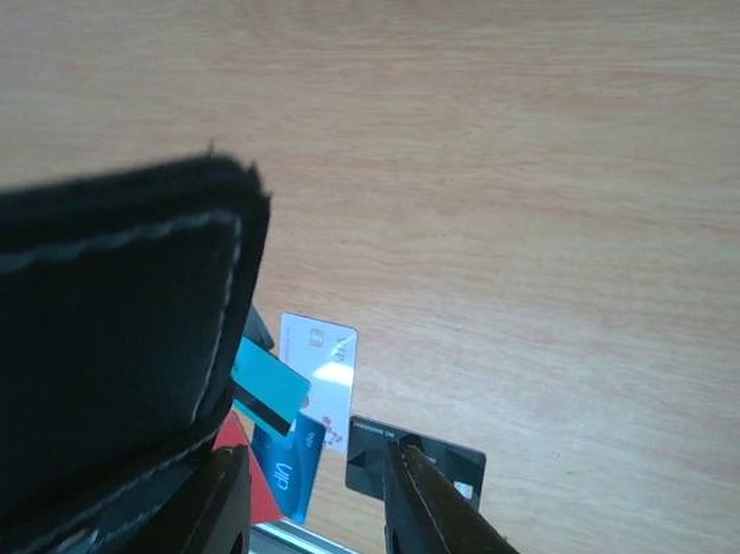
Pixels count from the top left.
Is the blue card at <288, 463> on the left-hand side of the gripper? Write 1 for yes and 0 for no.
Answer: 1
The white card at <318, 350> is the goal: which vertical direction on screen gets the blue card at <288, 463> there?
Answer: up
